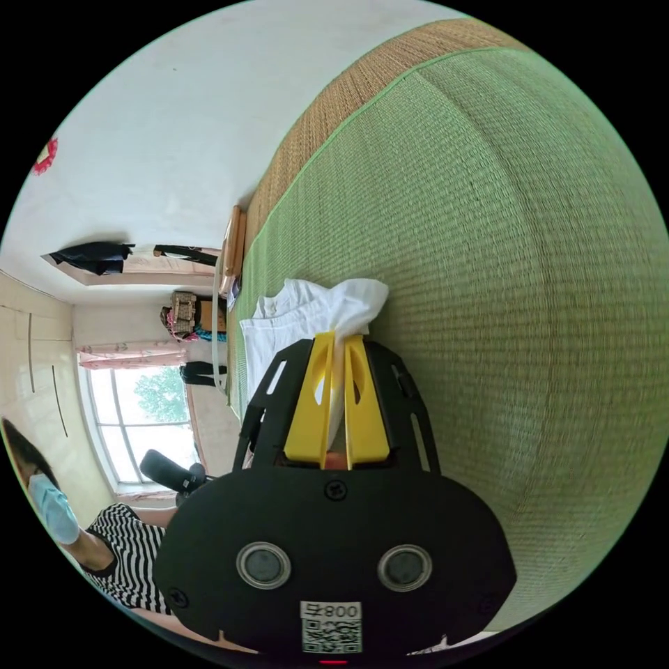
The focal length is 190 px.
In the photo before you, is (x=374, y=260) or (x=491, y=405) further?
(x=374, y=260)

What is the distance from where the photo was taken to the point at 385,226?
0.176m

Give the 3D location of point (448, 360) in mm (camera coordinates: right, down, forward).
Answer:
(86, 15, 133)

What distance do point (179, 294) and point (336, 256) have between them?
8.303 ft

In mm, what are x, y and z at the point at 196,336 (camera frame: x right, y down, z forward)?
(-1786, -63, 2153)

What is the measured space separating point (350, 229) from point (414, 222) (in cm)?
9.4

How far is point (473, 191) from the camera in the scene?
9.9 centimetres

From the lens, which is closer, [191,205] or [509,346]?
[509,346]

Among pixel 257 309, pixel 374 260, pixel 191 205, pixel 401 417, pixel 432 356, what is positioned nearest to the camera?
pixel 401 417

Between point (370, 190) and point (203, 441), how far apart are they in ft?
12.711

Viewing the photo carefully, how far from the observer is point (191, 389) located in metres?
2.582

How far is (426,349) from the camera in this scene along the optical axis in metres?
0.150

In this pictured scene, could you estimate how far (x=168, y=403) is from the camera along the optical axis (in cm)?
247.5

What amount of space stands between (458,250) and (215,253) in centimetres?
155.2

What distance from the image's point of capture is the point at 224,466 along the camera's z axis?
2821mm

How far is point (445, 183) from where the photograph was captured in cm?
11.6

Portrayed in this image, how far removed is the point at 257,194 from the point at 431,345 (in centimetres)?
86.2

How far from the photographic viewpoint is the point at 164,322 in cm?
200.5

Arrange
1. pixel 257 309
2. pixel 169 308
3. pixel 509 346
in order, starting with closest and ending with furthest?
1. pixel 509 346
2. pixel 257 309
3. pixel 169 308

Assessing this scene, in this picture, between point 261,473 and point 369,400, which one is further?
point 369,400

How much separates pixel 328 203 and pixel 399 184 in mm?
134

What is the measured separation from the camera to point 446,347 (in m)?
0.135

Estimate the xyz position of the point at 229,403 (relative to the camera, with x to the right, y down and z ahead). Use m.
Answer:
(-0.644, 0.377, 1.055)
